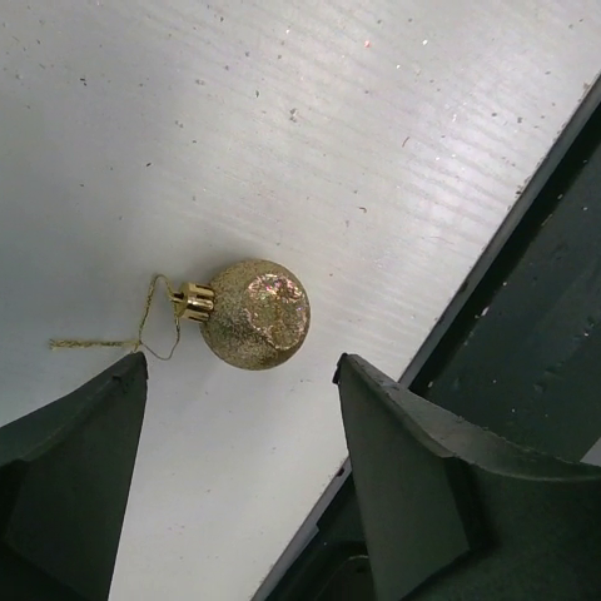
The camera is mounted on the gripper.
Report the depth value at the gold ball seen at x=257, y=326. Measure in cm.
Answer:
15.6 cm
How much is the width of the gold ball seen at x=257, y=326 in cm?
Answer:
3.2 cm
